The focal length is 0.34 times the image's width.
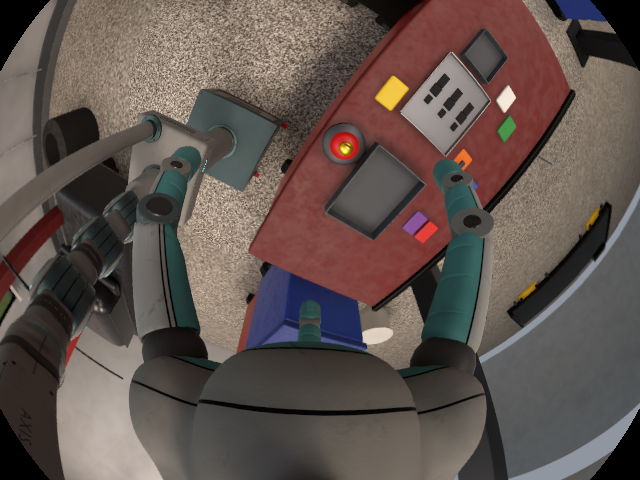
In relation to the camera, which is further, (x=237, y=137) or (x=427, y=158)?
(x=237, y=137)

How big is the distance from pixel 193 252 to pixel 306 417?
2.31m

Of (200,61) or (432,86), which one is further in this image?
(200,61)

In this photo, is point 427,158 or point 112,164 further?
point 112,164

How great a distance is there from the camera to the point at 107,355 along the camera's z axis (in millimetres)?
1852

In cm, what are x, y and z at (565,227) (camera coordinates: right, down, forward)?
(361.8, -18.4, 171.6)

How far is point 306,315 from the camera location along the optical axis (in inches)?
8.13

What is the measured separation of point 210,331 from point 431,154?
361.6 centimetres

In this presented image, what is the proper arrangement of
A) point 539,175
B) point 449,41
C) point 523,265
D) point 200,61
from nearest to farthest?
1. point 449,41
2. point 200,61
3. point 539,175
4. point 523,265

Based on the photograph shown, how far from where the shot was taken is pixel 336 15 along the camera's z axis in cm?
80.9

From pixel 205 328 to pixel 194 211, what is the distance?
2.19m

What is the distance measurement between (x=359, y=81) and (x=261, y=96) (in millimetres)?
971

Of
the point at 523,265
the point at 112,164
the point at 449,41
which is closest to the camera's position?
the point at 449,41

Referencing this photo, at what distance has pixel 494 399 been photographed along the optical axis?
383.5 cm

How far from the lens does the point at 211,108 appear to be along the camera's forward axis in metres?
0.92

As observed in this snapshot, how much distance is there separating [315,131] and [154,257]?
103.8 centimetres

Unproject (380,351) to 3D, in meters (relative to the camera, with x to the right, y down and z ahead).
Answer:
(1.047, 1.930, 3.335)

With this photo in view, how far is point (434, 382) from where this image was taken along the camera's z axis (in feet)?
0.14

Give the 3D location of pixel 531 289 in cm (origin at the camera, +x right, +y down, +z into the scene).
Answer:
(363.2, 85.0, 241.0)

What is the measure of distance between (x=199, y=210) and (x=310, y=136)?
1.18 metres

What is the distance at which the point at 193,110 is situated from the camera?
916 millimetres

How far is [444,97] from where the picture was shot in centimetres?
45.5

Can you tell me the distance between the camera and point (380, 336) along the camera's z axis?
7.531ft
